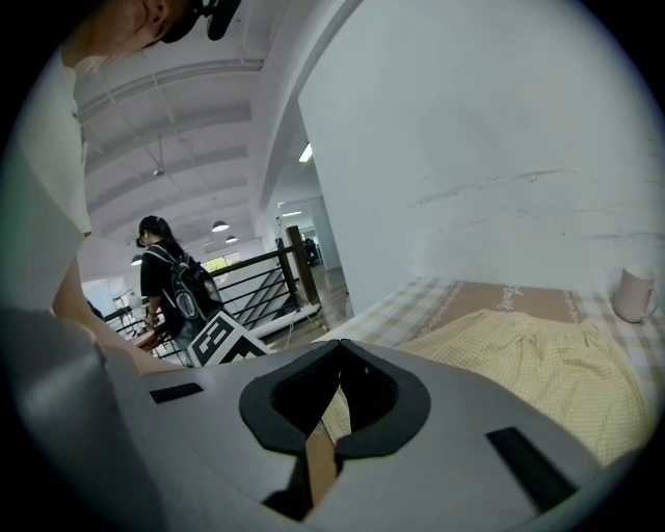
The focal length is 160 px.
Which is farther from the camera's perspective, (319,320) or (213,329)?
(319,320)

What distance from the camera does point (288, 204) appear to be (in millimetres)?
4302

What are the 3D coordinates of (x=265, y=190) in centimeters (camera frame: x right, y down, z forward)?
(-136.1, -135.4, 257.5)

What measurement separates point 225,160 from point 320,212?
296.0 cm

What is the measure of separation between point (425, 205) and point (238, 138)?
13.497 ft

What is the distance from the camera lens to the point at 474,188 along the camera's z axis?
1.087ft

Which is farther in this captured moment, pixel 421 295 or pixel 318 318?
pixel 318 318

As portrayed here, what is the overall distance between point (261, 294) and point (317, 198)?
317.6cm

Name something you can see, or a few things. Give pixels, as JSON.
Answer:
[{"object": "backpack", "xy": [188, 288]}, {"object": "pants", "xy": [541, 364]}]

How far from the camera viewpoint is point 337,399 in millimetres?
206

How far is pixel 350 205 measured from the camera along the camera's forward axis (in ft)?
2.648

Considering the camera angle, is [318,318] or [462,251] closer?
[462,251]

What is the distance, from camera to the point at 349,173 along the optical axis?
729mm

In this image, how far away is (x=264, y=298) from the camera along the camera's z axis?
2886mm

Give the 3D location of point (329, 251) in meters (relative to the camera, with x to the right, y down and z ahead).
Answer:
(-0.303, -0.386, 4.883)

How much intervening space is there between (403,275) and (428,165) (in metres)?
0.440

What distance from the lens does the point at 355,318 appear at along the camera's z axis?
443 mm

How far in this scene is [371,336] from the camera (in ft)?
1.133
